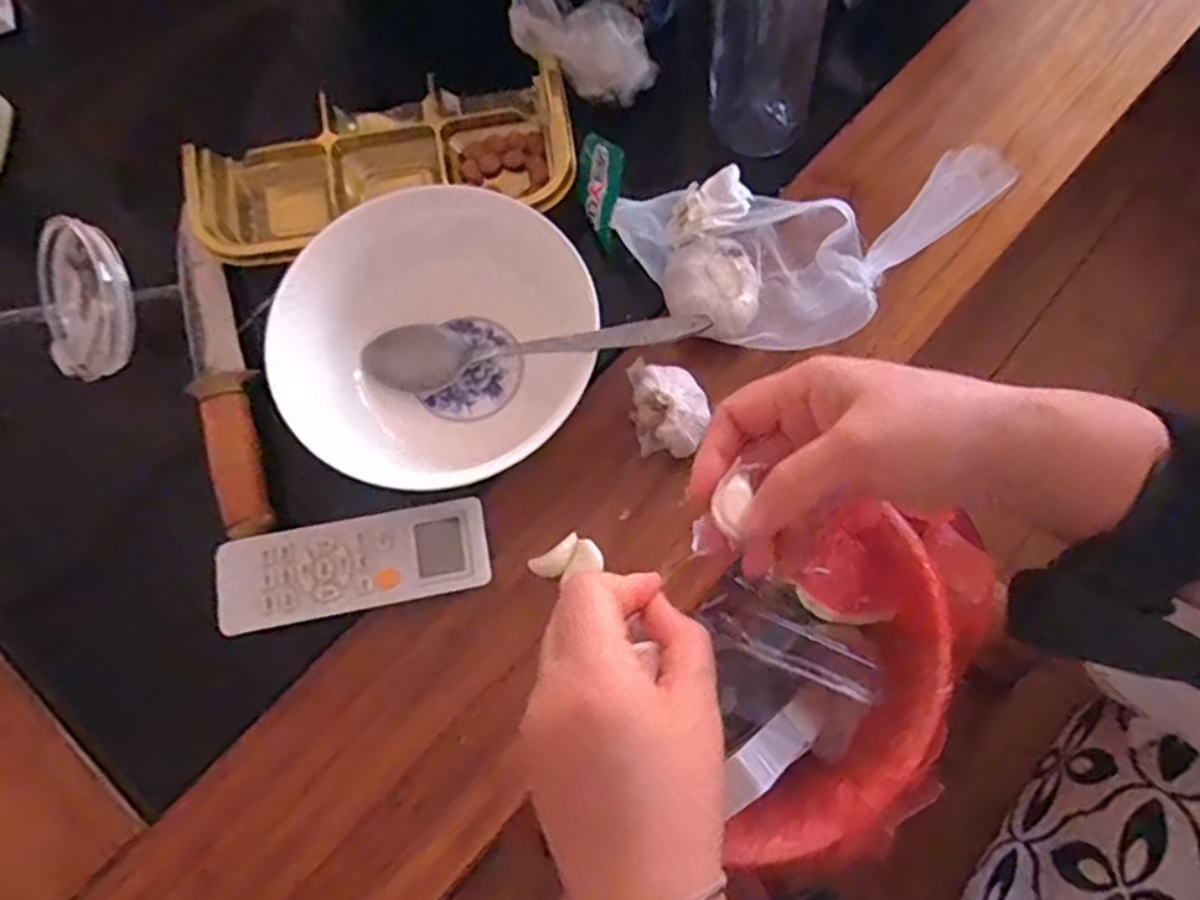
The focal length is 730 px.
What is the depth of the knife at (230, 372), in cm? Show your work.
Edge pixels: (184, 207), (239, 537)
Real size across the view ≈ 18.3 cm
Size in pixels = √((239 - 184)² + (537 - 207)²) = 335 px
Depth = focal length · real size / size in pixels = 730 · 18.3 / 335 = 39.9 cm
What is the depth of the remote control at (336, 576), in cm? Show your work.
Edge pixels: (215, 592), (486, 537)
Real size across the view ≈ 14.1 cm
Size in pixels = √((486 - 215)² + (592 - 537)²) = 277 px
Depth = focal length · real size / size in pixels = 730 · 14.1 / 277 = 37.2 cm
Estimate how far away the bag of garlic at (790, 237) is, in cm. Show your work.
Edge pixels: (611, 214), (1015, 181)
Real size across the view ≈ 22.9 cm
Size in pixels = √((1015 - 611)² + (214 - 181)²) = 405 px
Depth = focal length · real size / size in pixels = 730 · 22.9 / 405 = 41.3 cm
